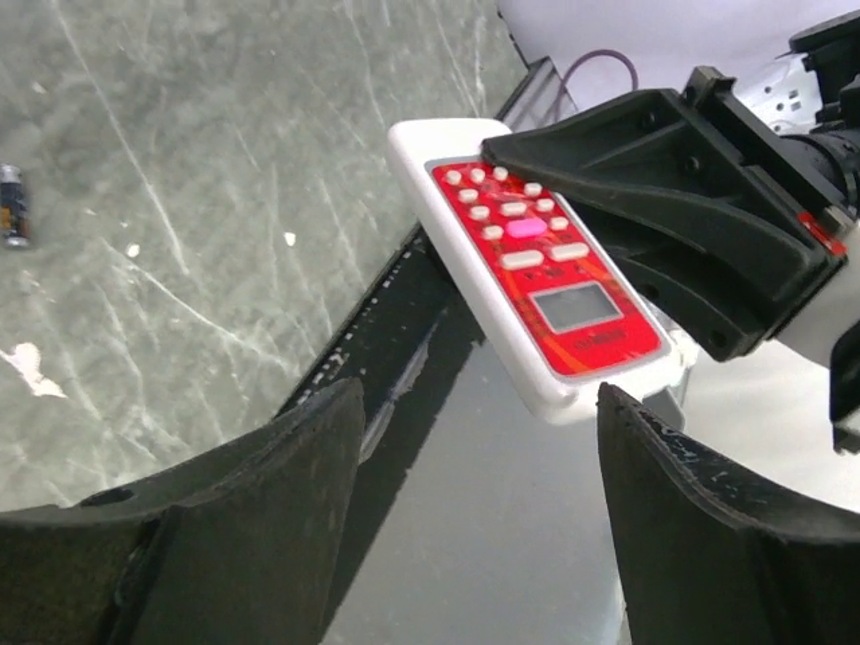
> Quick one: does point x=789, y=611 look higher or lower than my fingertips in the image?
lower
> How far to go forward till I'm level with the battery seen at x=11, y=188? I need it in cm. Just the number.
15.2
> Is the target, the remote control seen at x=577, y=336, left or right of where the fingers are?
right
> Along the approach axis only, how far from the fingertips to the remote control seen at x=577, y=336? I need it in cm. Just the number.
2.5
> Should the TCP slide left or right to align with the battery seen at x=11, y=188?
left
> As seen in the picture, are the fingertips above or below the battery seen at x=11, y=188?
below
